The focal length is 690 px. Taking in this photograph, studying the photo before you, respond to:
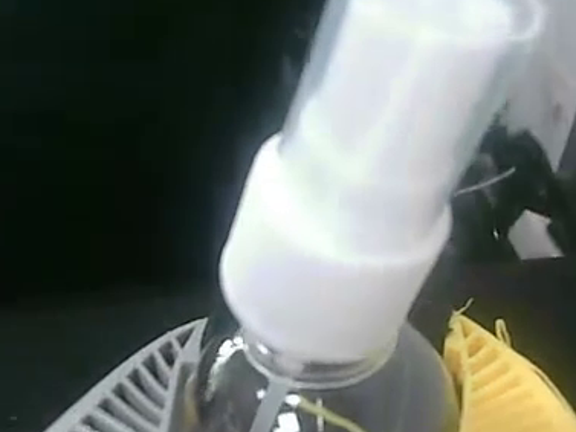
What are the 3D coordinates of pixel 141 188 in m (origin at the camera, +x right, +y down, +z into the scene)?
(-0.101, -0.019, 0.487)

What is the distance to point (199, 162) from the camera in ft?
1.581

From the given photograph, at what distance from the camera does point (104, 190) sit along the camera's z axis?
483mm

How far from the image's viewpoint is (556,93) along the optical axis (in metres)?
1.444

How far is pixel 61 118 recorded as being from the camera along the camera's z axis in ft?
1.477

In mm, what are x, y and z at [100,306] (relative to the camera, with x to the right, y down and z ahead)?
(-101, 49, 381)

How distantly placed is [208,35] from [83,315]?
0.185 meters

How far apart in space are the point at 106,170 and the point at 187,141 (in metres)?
0.058

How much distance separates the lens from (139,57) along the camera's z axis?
17.14 inches

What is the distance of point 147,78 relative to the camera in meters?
0.443

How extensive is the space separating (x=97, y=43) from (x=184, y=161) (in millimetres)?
95

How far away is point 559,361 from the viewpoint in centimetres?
34.0

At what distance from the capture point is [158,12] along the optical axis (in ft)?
1.383

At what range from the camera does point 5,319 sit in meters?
0.375

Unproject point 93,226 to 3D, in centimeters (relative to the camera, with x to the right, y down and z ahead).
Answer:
(-13.7, 0.8, 49.8)

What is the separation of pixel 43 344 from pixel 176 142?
0.166 meters

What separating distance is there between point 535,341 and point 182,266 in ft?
0.895

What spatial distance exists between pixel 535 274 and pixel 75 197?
0.999ft
